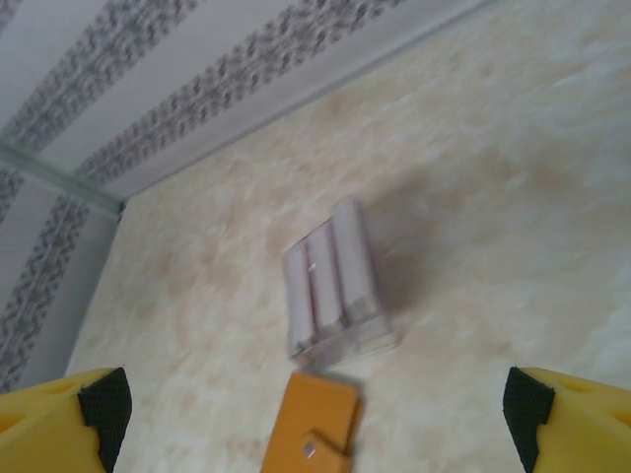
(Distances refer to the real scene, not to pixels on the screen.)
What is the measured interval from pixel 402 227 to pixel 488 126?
0.379 ft

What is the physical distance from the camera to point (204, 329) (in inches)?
18.70

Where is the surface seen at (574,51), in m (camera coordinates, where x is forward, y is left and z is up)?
(0.318, -0.214, 0.157)

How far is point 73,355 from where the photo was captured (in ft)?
2.250

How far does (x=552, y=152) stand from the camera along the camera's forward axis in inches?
11.59

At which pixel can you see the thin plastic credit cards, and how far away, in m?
[330, 281], 0.284 m

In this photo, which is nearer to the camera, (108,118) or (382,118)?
(382,118)

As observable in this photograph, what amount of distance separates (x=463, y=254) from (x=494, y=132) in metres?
0.114

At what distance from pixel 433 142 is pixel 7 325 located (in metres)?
0.800

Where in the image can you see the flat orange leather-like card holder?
(317, 426)

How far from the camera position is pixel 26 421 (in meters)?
0.066

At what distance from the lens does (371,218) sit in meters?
0.382

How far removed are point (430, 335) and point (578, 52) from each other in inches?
10.28

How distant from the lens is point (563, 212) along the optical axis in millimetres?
272

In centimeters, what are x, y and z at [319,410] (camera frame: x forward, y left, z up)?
(31.1, -0.3, -13.7)

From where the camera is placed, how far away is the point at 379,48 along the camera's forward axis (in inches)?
19.14

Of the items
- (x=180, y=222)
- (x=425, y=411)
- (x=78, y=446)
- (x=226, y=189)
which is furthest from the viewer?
(x=180, y=222)

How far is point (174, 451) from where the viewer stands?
42.0cm

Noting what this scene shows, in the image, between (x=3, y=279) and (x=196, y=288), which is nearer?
(x=196, y=288)
